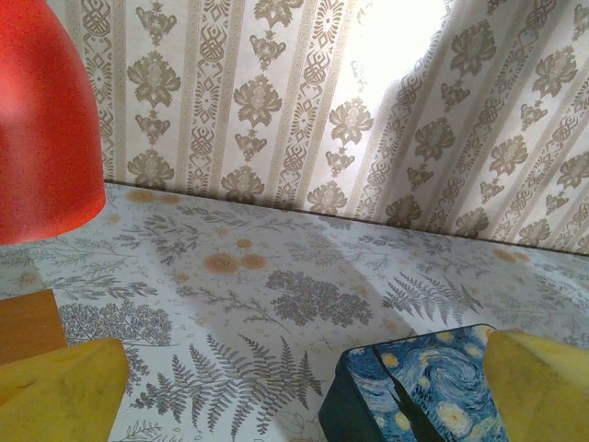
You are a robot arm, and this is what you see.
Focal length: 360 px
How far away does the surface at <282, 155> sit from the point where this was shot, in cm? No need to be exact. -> 56
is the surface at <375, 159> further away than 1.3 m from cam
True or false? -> false
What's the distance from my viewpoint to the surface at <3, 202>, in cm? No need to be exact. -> 14
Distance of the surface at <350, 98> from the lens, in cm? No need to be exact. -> 52
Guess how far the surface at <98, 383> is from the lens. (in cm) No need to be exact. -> 8
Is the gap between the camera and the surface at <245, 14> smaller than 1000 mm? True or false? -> true
